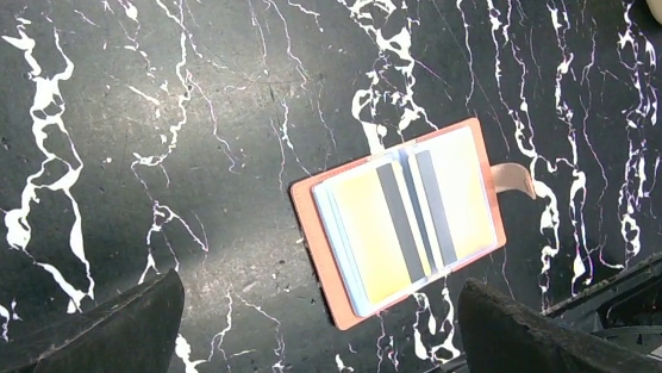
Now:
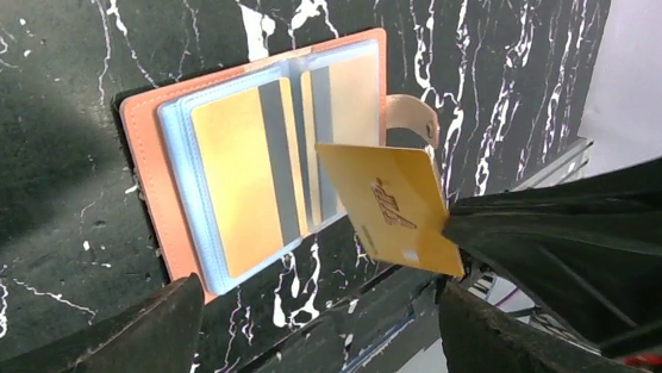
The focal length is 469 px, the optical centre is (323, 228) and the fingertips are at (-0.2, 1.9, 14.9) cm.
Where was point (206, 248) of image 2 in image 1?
[350, 281]
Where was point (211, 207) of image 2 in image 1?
[351, 251]
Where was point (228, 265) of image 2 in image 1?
[367, 294]
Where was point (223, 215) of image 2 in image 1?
[360, 256]
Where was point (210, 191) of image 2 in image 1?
[349, 239]
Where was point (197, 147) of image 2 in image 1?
[337, 210]
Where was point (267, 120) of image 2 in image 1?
[385, 190]
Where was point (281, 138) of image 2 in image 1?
[398, 202]
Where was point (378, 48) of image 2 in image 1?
[471, 132]
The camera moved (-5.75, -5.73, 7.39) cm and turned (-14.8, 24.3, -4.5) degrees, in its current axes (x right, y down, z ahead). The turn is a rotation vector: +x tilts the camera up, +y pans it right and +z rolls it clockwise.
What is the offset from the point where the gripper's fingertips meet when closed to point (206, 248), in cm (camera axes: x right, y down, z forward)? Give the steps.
Match in image 1: (350, 281)
Lens distortion: small
Without the rotation = (350, 281) rotated by (14.8, -24.3, 4.5) degrees = (142, 150)
Shift in y = 150 - 248 = -98 px
Pixels from centre = 150 - 228 = -78 px
Depth = (focal length * move down - pixels from centre * move ahead) / shift = (469 * (-5.73) - (-78) * 7.39) / (-98) = (-2687.37 - (-576.42)) / (-98) = -2110.95 / (-98) = 21.5 cm
Right of the camera = (x - centre x) * depth / focal length = (206 - 323) * 21.5 / 469 = -5.4 cm
Down from the camera = (y - centre y) * depth / focal length = (248 - 228) * 21.5 / 469 = 0.9 cm
From the fingertips = (right, down, depth) - fingertips = (-5.4, 0.9, 21.5) - (-0.2, 1.9, 14.9) = (-5.2, -1.0, 6.6) cm
Between the fingers? no
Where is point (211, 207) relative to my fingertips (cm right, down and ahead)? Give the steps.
Match in image 1: (351, 251)
Lens distortion: small
Without the rotation = (351, 251) rotated by (14.8, -24.3, 4.5) degrees = (144, 118)
Shift in y = 118 - 207 = -89 px
Pixels from centre = 118 - 228 = -110 px
Depth = (focal length * move down - pixels from centre * move ahead) / shift = (469 * (-5.73) - (-110) * 7.39) / (-89) = (-2687.37 - (-812.9)) / (-89) = -1874.47 / (-89) = 21.1 cm
Right of the camera = (x - centre x) * depth / focal length = (211 - 323) * 21.1 / 469 = -5.0 cm
Down from the camera = (y - centre y) * depth / focal length = (207 - 228) * 21.1 / 469 = -0.9 cm
From the fingertips = (right, down, depth) - fingertips = (-5.0, -0.9, 21.1) - (-0.2, 1.9, 14.9) = (-4.8, -2.8, 6.2) cm
Between the fingers? no
